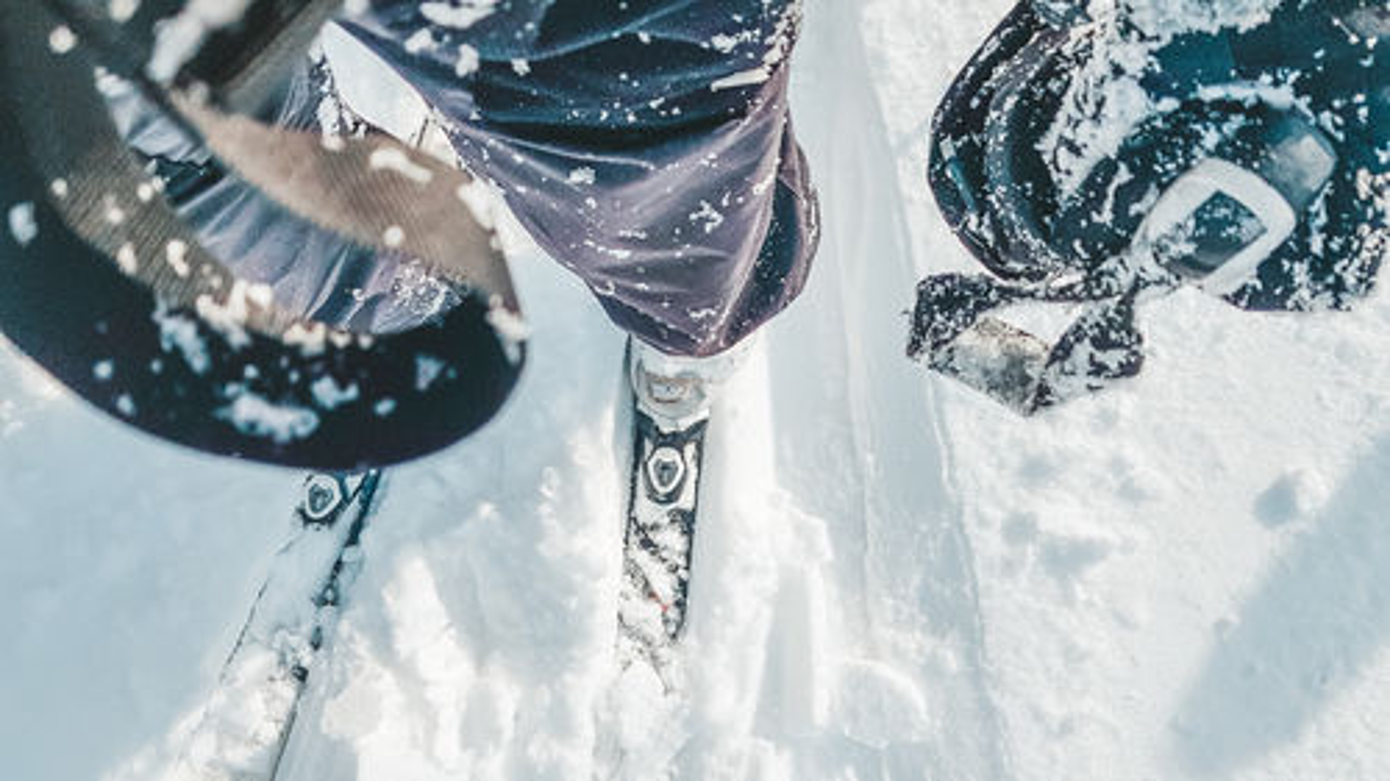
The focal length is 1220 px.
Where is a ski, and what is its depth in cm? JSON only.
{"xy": [660, 537], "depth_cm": 167.0}
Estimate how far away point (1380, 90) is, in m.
0.873
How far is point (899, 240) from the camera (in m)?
1.751
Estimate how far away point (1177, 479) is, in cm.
156.3
